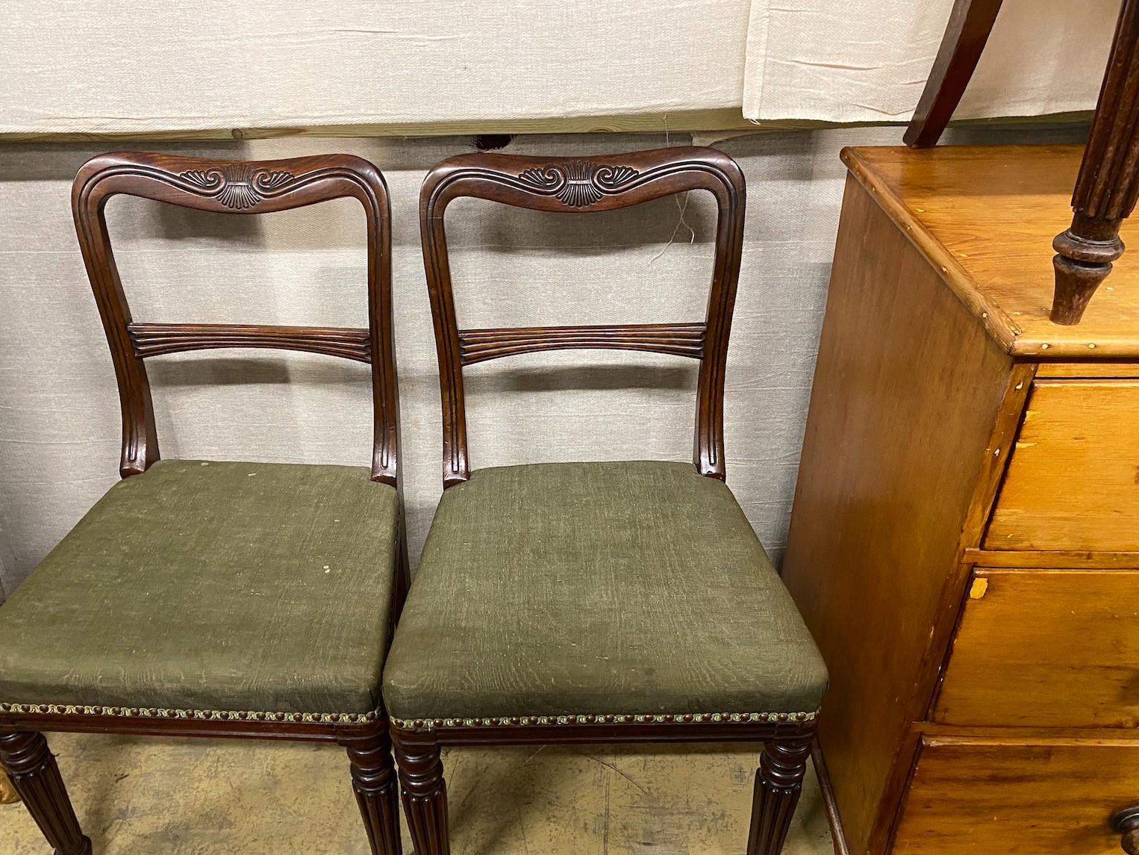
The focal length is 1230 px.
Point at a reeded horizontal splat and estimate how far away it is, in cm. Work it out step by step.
Pixel: (582, 339)
Endpoints: (460, 344), (703, 337)
Size in the image = √((703 - 460)² + (344 - 337)²) = 243 px
Actual size ≈ 34.3 cm
Distance = focal length · actual size / size in the image = 1230 · 34.3 / 243 = 173.6 cm
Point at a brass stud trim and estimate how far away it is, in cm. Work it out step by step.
Pixel: (578, 719)
Endpoints: (390, 723), (816, 715)
Size in the image = √((816 - 390)² + (723 - 715)²) = 426 px
Actual size ≈ 51.4 cm
Distance = focal length · actual size / size in the image = 1230 · 51.4 / 426 = 148.4 cm
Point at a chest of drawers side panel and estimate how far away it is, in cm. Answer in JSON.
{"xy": [884, 502], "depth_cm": 153.2}
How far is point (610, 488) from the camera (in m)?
1.74
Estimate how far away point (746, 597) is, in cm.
154.2
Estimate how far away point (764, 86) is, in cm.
159.5
